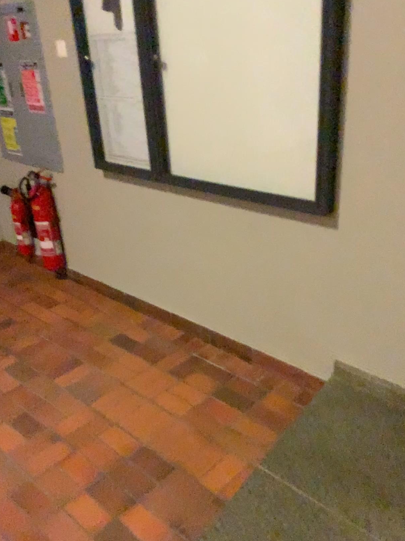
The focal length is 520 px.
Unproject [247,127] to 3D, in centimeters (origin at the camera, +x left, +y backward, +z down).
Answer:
(-19, -219, -59)

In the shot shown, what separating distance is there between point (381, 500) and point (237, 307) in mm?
1172

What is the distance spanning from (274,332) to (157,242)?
855 mm

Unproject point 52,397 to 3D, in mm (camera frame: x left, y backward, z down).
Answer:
(722, -2511, 612)

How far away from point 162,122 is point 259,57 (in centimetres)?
64

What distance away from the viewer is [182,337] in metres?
2.93

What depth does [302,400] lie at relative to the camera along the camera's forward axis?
2.39 metres

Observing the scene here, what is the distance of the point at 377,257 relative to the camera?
1.97 metres

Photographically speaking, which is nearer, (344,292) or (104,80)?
(344,292)

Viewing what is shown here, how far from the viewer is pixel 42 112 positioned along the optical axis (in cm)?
330

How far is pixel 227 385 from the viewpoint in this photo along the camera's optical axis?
99.2 inches

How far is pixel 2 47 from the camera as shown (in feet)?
11.1

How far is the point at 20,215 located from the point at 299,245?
232 cm

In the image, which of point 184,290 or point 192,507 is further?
point 184,290

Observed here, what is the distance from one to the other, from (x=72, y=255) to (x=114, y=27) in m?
1.60

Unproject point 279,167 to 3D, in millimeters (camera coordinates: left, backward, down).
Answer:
(-314, -2139, -417)

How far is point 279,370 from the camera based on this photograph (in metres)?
2.54

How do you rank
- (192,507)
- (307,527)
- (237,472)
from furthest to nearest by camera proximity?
(237,472) → (192,507) → (307,527)

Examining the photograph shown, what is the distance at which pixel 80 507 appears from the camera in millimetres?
1898

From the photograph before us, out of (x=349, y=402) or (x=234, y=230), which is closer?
(x=349, y=402)

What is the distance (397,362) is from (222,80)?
135 cm

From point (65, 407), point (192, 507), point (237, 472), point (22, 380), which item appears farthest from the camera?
point (22, 380)

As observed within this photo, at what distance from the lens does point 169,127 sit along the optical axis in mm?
2506
